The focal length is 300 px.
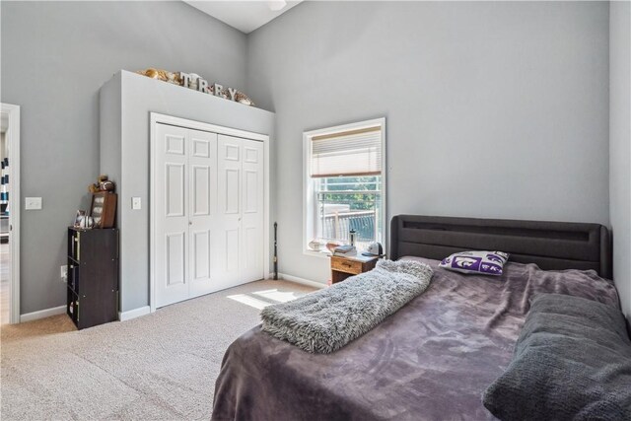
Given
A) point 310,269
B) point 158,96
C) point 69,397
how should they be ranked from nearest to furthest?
point 69,397, point 158,96, point 310,269

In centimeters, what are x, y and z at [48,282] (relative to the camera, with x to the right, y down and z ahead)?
(-277, 75, 310)

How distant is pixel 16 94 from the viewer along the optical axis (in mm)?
2869

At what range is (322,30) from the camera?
3934mm

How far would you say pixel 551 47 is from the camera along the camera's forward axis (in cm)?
242

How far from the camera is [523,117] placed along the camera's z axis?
2.54 metres

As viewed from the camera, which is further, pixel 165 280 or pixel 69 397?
pixel 165 280

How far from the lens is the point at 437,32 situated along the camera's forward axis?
9.89ft

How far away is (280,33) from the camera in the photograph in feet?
14.5

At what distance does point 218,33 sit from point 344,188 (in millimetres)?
3111

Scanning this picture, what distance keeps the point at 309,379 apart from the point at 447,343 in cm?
67

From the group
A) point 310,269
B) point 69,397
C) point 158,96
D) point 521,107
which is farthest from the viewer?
point 310,269

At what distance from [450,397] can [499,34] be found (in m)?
3.00

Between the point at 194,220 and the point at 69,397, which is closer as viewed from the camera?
the point at 69,397

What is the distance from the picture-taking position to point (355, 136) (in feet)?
12.1

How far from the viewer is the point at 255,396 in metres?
1.22

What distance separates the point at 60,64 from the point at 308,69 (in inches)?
109

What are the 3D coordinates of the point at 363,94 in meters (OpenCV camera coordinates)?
(0.57, -1.38, 3.55)

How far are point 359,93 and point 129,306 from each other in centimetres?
342

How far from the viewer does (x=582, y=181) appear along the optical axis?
232cm

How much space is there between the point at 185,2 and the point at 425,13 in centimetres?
319

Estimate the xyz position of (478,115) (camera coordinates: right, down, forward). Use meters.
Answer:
(1.51, -0.87, 2.76)
